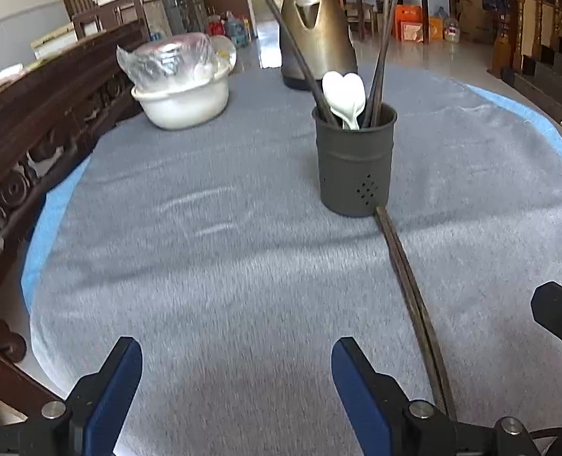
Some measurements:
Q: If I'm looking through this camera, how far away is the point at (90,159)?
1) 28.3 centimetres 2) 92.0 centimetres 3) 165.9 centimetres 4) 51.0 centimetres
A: 4
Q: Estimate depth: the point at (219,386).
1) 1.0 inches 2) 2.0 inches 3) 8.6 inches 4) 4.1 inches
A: 3
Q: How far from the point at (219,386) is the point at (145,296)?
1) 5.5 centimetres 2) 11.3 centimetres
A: 2
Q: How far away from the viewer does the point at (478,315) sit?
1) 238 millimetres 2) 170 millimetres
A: 1
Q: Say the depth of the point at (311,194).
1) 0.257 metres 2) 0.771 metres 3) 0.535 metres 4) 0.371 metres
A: 4
